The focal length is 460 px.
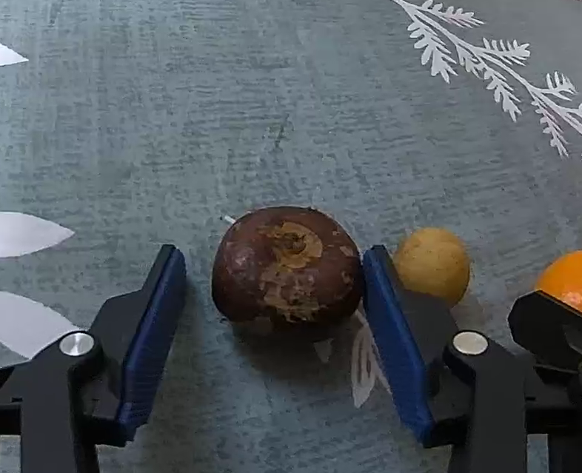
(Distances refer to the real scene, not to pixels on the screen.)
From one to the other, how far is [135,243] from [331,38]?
0.428ft

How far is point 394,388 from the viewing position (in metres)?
0.092

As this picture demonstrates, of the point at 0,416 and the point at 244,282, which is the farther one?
the point at 244,282

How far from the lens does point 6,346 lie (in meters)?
0.105

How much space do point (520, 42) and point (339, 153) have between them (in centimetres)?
17.5

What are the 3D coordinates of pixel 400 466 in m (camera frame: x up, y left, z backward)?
(-0.068, -0.031, -0.118)

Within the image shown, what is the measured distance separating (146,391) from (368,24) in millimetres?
194

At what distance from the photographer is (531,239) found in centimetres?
17.0

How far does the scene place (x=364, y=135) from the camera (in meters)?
0.172

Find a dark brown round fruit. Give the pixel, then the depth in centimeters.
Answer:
(286, 265), 11.2 centimeters

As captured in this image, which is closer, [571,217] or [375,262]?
[375,262]

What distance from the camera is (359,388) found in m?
0.127

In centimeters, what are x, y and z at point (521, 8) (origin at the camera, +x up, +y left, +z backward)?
(15.7, -17.3, -27.2)

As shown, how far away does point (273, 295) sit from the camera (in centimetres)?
10.9

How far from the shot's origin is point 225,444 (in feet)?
0.363

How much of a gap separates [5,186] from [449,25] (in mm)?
233

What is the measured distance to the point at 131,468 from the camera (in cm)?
10.1

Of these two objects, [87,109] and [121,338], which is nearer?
[121,338]
